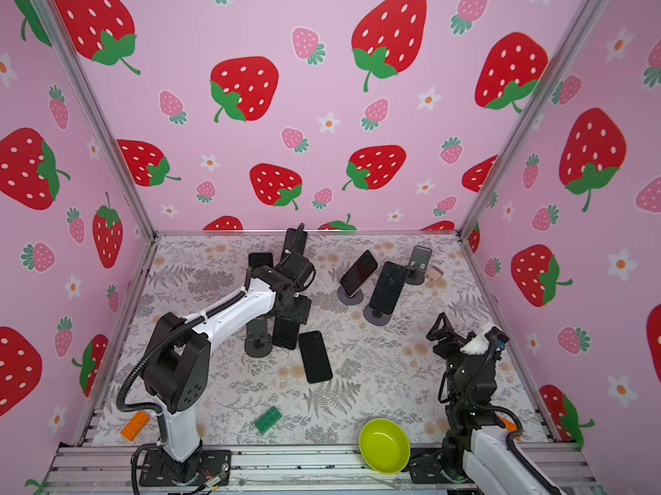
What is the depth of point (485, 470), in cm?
59.5
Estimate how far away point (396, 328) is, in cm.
98.6
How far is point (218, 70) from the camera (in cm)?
84.4
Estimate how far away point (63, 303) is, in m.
0.807
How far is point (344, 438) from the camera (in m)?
0.799
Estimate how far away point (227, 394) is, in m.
0.865
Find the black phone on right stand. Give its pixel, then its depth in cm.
(389, 285), 93.8 cm
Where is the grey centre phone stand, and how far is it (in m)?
(348, 301), 1.039 m
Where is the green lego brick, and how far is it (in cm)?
(263, 424), 80.8 cm
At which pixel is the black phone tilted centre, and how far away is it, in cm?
(365, 262), 97.2 cm
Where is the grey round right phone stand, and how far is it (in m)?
(380, 319), 1.003 m
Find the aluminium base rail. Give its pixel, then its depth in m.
(212, 479), 0.721 m
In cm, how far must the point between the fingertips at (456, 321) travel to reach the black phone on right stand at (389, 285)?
19.3
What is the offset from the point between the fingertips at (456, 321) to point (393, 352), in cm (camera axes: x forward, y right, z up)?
11.0, -12.2, -10.6
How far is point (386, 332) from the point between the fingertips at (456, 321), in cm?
20.9
